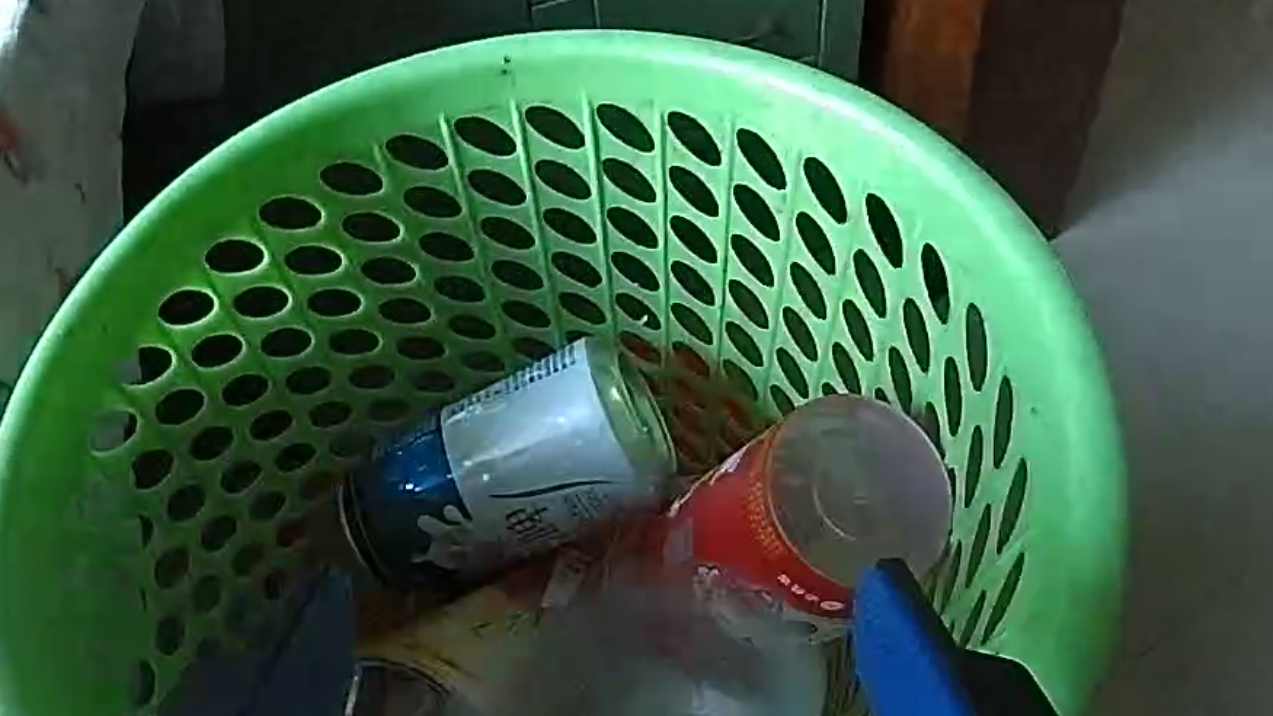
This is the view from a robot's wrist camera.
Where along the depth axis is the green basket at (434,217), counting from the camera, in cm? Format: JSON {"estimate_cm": 30.4}
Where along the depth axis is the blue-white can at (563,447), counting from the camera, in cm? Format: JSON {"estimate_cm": 28.6}
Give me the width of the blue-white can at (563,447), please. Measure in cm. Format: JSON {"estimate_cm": 5.8}
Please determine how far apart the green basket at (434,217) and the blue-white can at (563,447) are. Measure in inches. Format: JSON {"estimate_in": 3.6}
